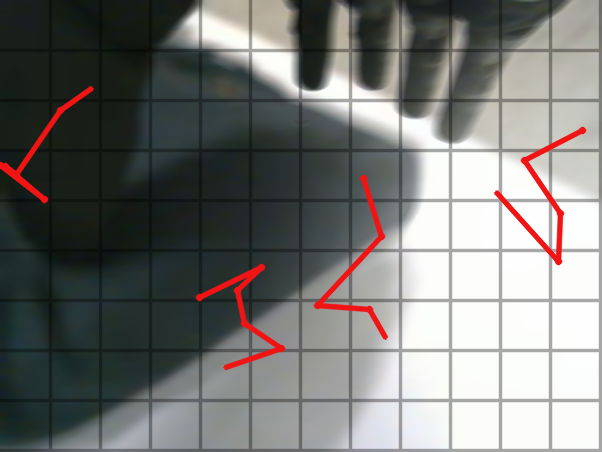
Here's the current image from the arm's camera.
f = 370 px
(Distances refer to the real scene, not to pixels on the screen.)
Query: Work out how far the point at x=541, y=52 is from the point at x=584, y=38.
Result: I'd say 4.4 centimeters.
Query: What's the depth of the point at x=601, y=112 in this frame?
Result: I'd say 46.2 centimeters.
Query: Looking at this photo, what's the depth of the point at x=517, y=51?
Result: Depth: 49.1 centimeters.
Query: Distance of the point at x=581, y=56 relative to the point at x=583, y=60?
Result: My estimate is 0.6 centimeters.
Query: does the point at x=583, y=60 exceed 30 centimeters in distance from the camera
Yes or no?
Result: Yes.
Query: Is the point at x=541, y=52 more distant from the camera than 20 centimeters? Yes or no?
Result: Yes.
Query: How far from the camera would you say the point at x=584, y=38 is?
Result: Maybe 44.8 centimeters.
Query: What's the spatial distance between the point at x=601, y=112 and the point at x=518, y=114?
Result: They're about 9.1 centimeters apart.
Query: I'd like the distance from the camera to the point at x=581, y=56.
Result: I'd say 45.4 centimeters.
